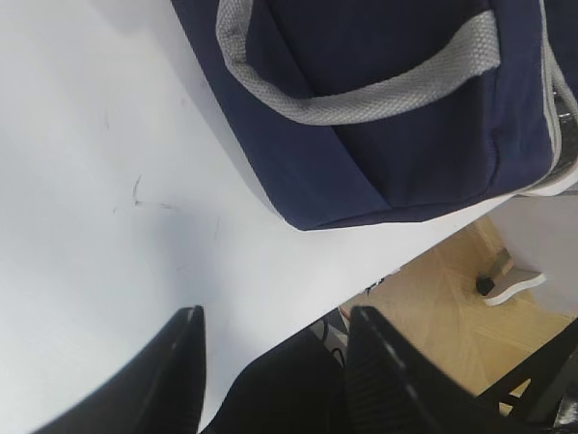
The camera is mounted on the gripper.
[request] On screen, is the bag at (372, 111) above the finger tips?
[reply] Yes
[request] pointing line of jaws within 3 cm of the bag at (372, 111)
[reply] No
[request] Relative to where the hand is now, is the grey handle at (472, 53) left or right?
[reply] Right
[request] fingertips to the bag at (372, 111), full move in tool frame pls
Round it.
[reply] 4 cm to the right; 4 cm up; 12 cm forward
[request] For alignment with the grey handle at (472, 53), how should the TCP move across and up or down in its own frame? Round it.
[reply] 7 cm to the right; 6 cm up
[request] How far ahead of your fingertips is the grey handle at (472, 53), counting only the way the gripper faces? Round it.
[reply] 9 cm
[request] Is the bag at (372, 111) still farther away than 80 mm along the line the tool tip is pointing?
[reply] Yes
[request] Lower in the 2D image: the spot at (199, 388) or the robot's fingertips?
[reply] The spot at (199, 388)
